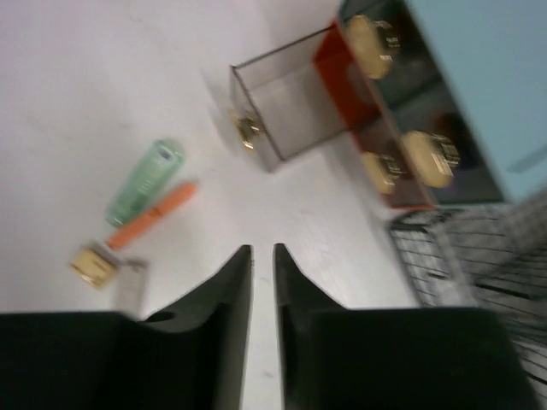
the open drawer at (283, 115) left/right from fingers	1.4 centimetres right
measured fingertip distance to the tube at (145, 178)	18.2 centimetres
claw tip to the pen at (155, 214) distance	16.2 centimetres
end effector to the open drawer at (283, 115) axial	18.7 centimetres
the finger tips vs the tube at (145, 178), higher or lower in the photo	lower
